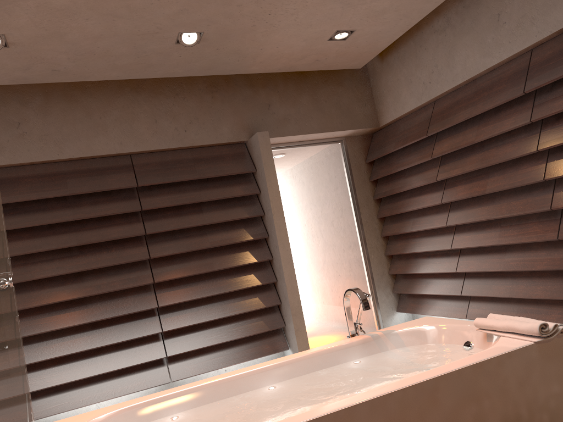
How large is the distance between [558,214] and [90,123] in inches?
133

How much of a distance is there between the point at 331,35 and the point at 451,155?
135cm

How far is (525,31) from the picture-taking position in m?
3.11

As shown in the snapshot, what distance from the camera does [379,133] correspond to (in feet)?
16.0

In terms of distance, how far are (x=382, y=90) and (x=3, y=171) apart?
3.28m

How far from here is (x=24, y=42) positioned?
2858 mm

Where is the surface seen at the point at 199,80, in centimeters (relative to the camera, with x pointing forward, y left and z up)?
(415, 69, 111)

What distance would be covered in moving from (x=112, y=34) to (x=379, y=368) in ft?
7.99

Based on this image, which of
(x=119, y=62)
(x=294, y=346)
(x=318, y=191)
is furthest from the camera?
(x=318, y=191)

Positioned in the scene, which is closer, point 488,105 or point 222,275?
point 488,105

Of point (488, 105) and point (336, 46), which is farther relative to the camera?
point (336, 46)

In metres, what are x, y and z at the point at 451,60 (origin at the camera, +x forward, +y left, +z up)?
(3.74, -1.30, 1.15)

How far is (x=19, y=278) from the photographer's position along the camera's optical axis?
3.41 meters

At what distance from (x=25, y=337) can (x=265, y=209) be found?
2.00 meters

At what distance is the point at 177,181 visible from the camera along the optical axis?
3.89 m

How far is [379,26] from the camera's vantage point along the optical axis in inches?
141

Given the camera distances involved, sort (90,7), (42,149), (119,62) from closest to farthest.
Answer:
(90,7) → (119,62) → (42,149)

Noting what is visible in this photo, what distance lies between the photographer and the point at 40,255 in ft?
11.7

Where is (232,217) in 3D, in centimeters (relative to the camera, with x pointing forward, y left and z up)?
(401, 41, -6)

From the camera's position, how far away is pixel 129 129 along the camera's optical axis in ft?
12.7

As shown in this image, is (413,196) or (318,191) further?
(318,191)

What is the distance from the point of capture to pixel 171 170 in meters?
3.94

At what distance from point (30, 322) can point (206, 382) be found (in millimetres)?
1870
